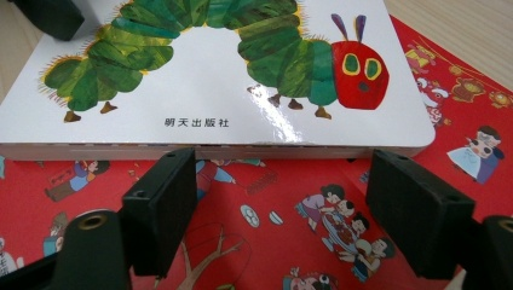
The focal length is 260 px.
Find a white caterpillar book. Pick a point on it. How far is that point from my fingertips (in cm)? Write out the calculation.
Where the fingertips would meet: pixel (276, 165), depth ~ 11.2 cm
White caterpillar book: pixel (242, 79), depth ~ 11.4 cm
Ahead = object depth - fingertip depth = 11.4 - 11.2 = 0.2 cm
Right of the fingertips ~ -1.5 cm
Down from the fingertips ~ -3.7 cm
Distance = sqrt(ahead**2 + right**2 + down**2) = sqrt(0.2**2 + (-1.5)**2 + (-3.7)**2) = 4.0 cm
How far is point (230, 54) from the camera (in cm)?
12.1
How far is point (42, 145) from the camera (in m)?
0.099
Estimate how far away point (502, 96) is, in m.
0.127
